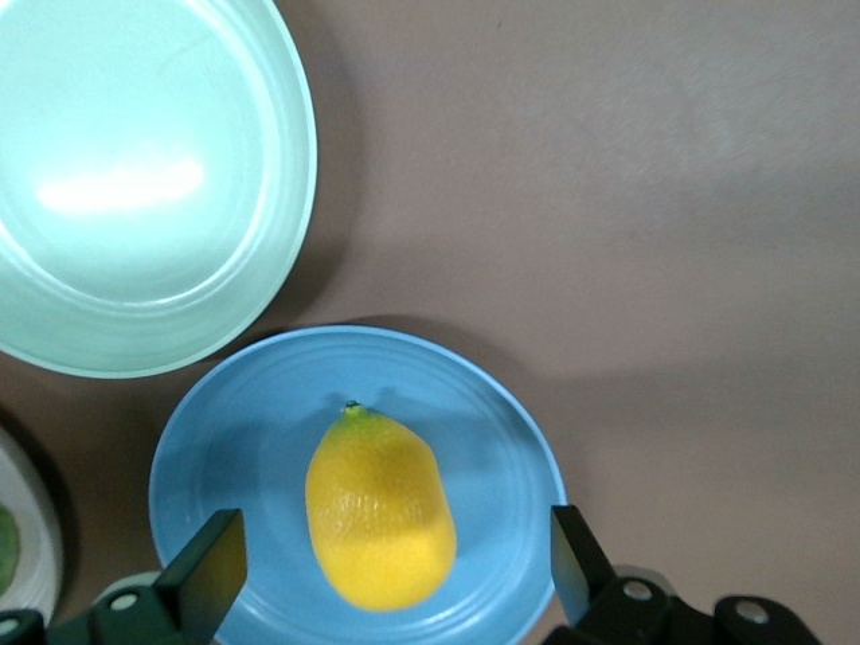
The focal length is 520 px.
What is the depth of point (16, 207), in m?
0.23
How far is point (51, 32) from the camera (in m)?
0.21
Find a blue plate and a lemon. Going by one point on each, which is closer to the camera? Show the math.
Blue plate: at (239, 440), depth ≈ 25.4 cm
Lemon: at (380, 523), depth ≈ 19.9 cm
Comparison: 19.9 < 25.4
Closer to the camera: lemon
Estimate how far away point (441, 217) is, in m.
0.23
